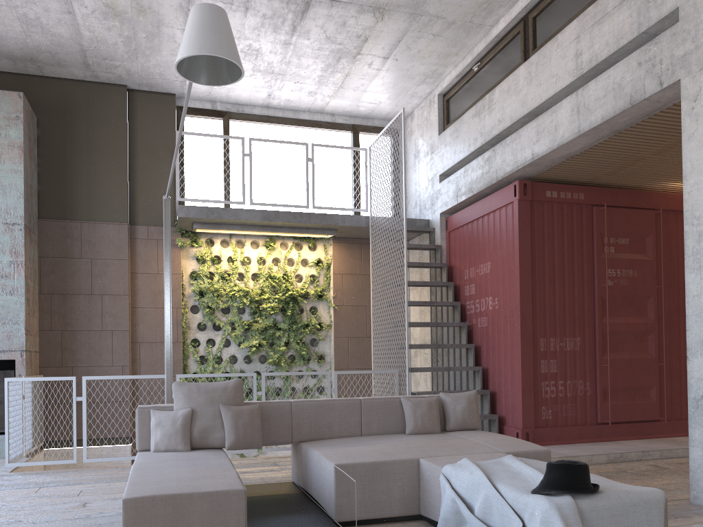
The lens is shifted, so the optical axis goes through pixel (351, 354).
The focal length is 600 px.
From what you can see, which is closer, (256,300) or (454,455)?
(454,455)

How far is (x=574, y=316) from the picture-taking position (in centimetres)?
720

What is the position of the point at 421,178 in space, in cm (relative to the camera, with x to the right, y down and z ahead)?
(109, -273, 936)

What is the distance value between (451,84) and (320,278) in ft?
11.2

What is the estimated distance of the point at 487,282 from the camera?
25.3 ft

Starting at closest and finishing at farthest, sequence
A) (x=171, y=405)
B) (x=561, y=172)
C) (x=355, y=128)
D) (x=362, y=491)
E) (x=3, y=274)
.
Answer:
(x=362, y=491)
(x=171, y=405)
(x=561, y=172)
(x=3, y=274)
(x=355, y=128)

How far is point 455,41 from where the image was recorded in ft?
24.8

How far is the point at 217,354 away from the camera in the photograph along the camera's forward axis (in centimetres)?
911

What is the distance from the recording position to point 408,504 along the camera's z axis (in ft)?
13.7

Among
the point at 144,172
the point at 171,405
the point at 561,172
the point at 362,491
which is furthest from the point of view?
the point at 144,172

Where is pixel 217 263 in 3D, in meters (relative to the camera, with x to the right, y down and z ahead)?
(-2.02, -1.38, 9.12)

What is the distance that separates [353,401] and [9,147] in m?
5.59

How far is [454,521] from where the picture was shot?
11.6 ft

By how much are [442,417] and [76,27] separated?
6242 millimetres

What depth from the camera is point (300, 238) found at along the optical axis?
31.2ft

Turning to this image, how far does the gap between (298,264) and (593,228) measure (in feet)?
14.3

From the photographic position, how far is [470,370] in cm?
760

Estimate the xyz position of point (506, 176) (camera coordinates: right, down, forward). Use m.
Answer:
(1.81, -2.08, 7.04)

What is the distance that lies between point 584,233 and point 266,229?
14.1 ft

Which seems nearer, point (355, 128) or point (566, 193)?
point (566, 193)

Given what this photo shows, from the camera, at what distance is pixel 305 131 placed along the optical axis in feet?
31.6

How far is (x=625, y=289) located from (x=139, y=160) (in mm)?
6882

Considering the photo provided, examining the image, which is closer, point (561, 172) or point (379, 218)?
point (561, 172)
